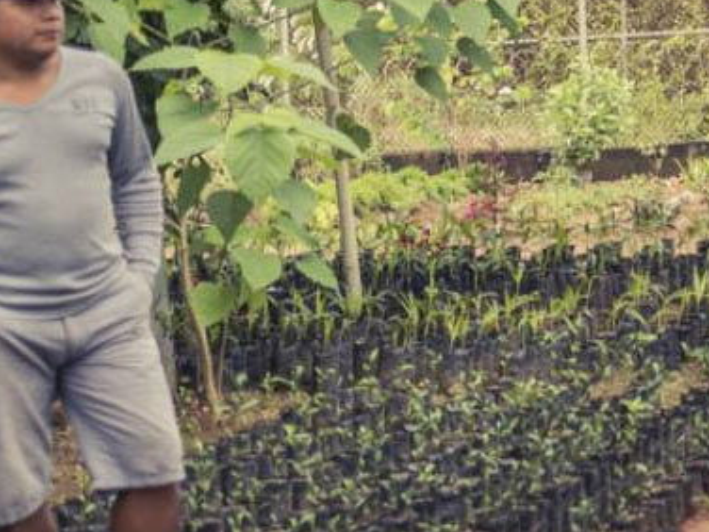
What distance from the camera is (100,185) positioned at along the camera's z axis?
4.86 metres

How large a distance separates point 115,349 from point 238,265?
2.44m

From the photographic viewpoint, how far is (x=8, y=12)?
469 cm

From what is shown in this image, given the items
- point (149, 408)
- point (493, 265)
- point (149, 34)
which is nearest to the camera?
point (149, 408)

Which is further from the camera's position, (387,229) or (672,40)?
(672,40)

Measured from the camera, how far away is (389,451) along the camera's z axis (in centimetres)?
679

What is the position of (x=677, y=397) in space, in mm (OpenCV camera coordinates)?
(1101, 446, 7995)

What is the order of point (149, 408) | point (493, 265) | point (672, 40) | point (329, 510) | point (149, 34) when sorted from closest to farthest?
point (149, 408), point (329, 510), point (149, 34), point (493, 265), point (672, 40)

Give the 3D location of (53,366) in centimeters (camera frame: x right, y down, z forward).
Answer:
(-63, 21, 490)

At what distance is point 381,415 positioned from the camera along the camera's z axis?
7.32m

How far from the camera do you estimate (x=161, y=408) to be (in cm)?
493

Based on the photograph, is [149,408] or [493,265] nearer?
[149,408]

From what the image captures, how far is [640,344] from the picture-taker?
8.19m

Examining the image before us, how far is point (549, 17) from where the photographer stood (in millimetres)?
18593

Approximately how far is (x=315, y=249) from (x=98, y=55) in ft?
10.9

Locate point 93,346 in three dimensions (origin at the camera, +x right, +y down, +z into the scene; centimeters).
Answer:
(-54, 17, 487)

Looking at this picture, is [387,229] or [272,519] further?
[387,229]

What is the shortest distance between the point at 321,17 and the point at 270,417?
146cm

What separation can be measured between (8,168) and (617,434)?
109 inches

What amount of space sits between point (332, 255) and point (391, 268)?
0.64 m

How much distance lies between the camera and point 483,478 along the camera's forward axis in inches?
252

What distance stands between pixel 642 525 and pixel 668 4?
1391 centimetres

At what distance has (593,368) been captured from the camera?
811 centimetres
